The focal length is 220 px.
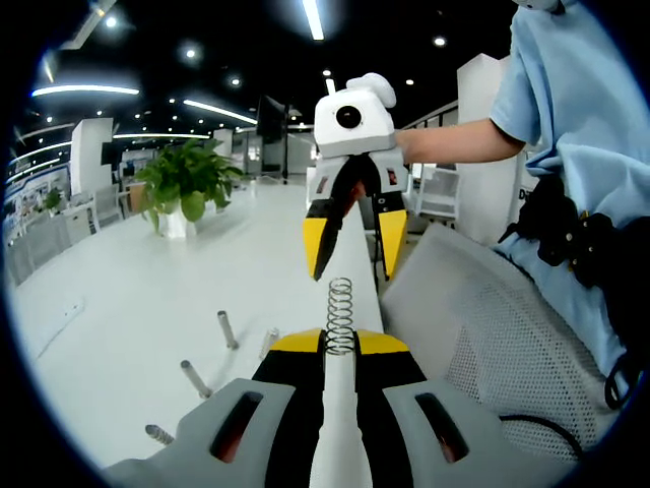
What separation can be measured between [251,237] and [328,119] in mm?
495

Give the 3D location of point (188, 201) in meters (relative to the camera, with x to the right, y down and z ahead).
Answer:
(-0.399, -0.096, 0.486)

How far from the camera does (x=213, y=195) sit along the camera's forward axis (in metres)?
0.584

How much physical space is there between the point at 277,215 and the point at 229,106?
5269 mm

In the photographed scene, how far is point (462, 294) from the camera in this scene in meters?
0.223

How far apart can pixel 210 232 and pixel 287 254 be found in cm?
31.3

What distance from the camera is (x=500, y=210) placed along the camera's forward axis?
1.384 m

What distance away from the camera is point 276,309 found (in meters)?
0.315

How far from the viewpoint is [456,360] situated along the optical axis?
184 millimetres

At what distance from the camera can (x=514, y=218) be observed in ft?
3.910

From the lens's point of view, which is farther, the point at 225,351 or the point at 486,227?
the point at 486,227

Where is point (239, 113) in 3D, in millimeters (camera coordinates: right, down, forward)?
(-2557, -3315, 4691)

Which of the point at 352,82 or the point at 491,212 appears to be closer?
the point at 352,82

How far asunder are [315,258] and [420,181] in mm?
2213

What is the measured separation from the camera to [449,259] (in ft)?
0.841

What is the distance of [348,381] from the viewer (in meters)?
0.201

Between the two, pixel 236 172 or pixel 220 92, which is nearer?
pixel 236 172
